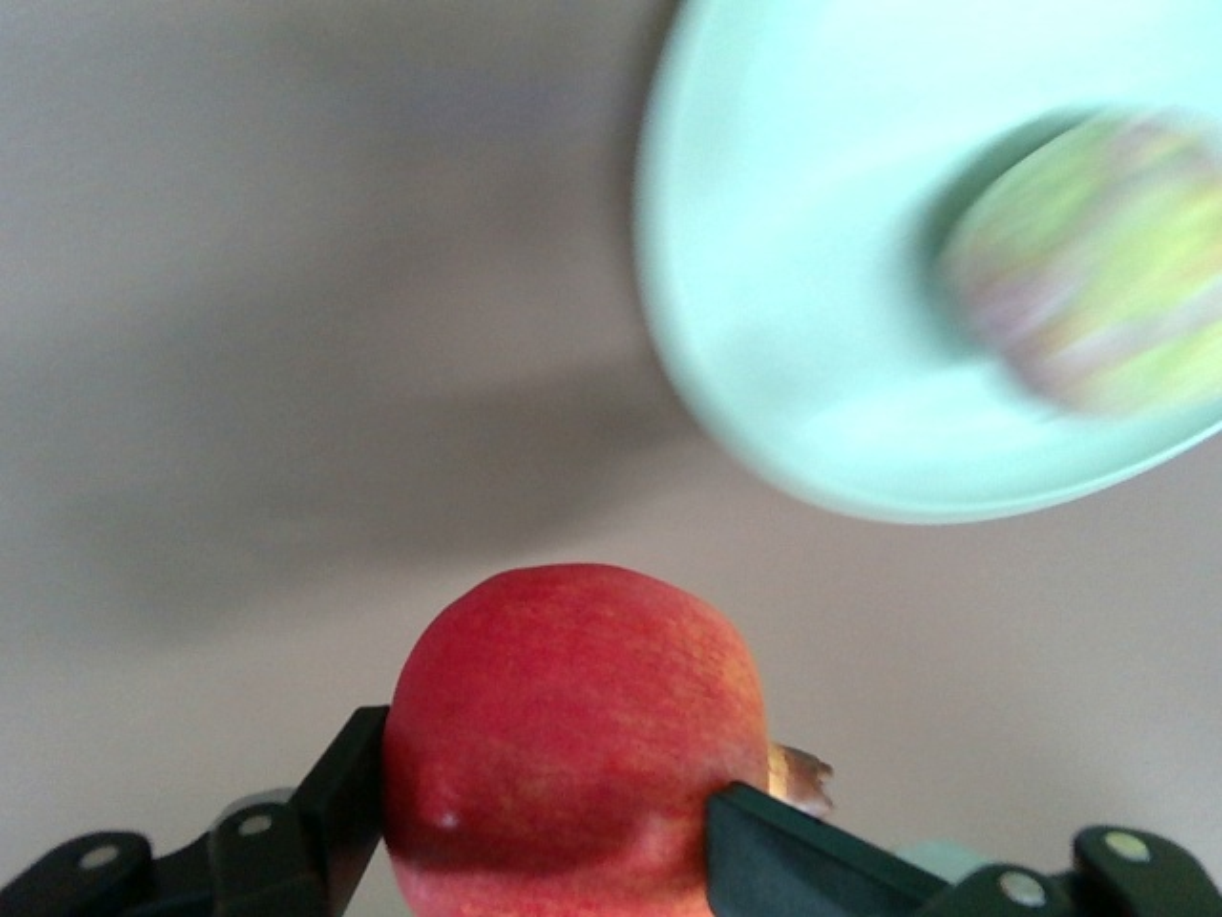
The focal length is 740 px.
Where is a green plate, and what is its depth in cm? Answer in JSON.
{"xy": [802, 287], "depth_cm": 22.7}
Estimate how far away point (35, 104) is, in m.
0.186
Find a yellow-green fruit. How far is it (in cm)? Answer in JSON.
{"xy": [1093, 260], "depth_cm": 18.1}
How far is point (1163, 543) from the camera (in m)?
0.311
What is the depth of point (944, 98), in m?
0.197
